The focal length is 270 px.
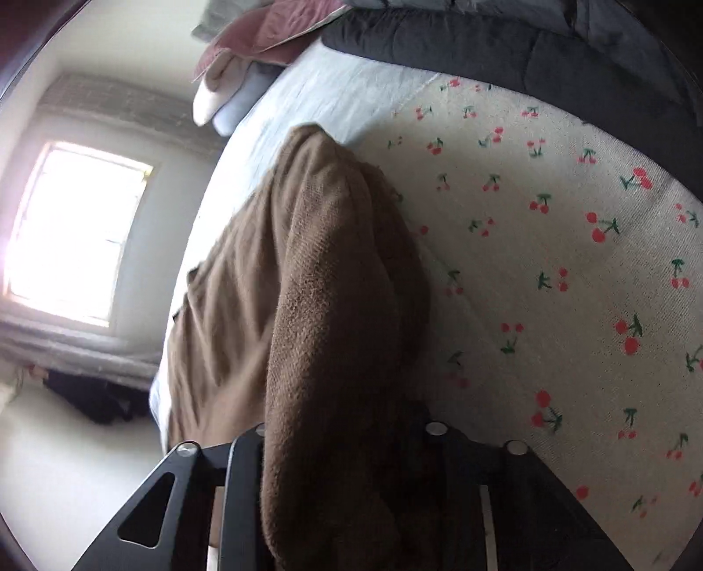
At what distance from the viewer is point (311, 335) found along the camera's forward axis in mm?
80

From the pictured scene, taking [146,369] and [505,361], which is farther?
[146,369]

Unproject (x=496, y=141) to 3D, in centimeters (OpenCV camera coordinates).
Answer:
(8.3, -9.6, 11.9)

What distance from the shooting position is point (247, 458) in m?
0.067

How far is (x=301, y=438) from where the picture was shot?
6.8cm

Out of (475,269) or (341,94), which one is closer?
(475,269)

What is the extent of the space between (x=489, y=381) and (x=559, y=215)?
82mm

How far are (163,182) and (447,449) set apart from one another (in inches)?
102.38

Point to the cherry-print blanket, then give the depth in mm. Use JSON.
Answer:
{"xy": [549, 246], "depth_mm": 94}

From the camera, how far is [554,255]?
0.092 m

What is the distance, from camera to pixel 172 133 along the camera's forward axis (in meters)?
1.540

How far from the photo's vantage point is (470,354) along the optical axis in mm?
113

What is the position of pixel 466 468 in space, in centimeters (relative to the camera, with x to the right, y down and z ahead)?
(3.3, 4.6, 6.3)

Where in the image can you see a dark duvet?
[505, 48]

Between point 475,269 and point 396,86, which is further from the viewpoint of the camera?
point 396,86

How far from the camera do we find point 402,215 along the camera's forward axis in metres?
0.160

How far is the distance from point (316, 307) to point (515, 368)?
0.275ft

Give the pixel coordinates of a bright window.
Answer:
(75, 237)

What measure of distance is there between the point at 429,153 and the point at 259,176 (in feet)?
1.274

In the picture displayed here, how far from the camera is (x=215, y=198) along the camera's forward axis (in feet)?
2.646
